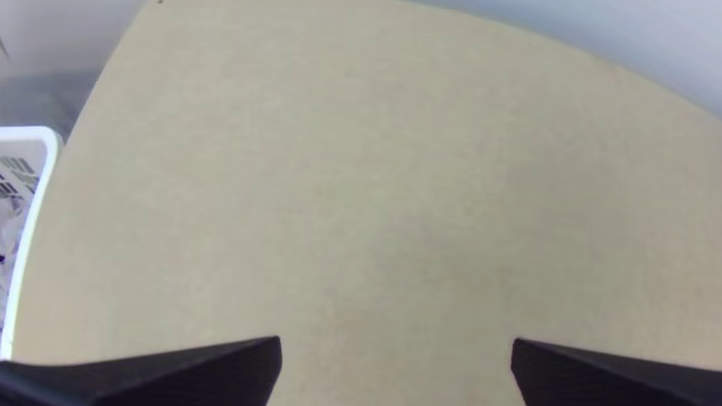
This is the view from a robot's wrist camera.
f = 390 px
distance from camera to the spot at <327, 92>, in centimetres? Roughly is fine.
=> 35 centimetres.
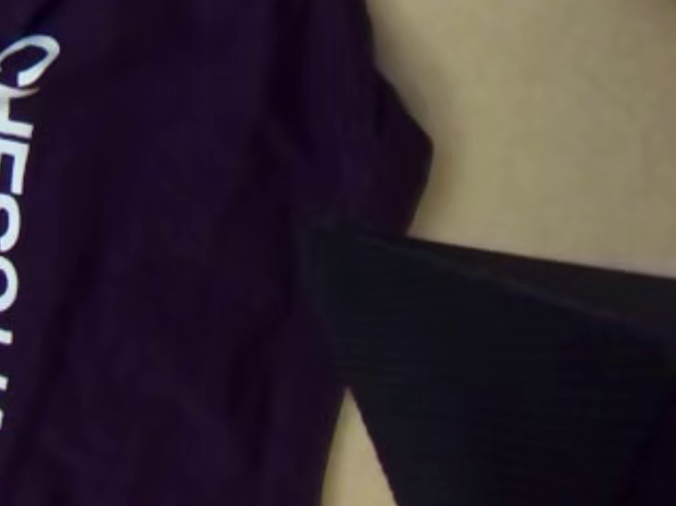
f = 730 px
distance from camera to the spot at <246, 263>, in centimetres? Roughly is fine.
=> 24 centimetres.
